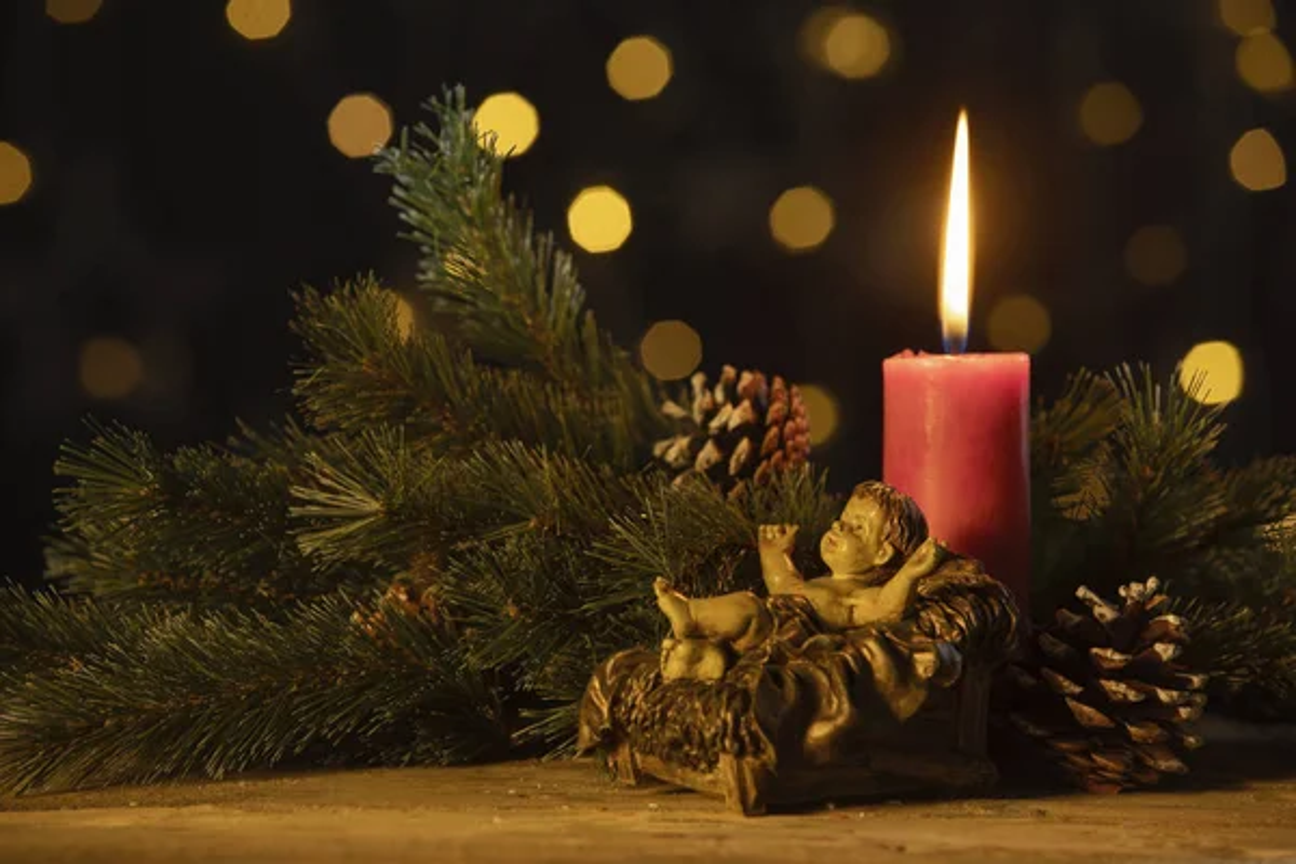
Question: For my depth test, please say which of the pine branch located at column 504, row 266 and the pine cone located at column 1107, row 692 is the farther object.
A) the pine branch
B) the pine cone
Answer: A) the pine branch

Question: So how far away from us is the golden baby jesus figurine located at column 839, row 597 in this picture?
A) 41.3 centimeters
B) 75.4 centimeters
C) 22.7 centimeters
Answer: B) 75.4 centimeters

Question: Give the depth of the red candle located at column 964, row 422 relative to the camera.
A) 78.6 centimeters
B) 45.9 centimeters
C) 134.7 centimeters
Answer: A) 78.6 centimeters

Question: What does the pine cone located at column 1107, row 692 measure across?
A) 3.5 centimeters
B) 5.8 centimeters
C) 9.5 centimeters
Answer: B) 5.8 centimeters

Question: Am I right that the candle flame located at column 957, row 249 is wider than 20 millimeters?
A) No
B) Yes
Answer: A) No

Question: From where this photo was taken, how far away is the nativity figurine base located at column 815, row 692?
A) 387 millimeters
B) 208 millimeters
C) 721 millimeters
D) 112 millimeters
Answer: C) 721 millimeters

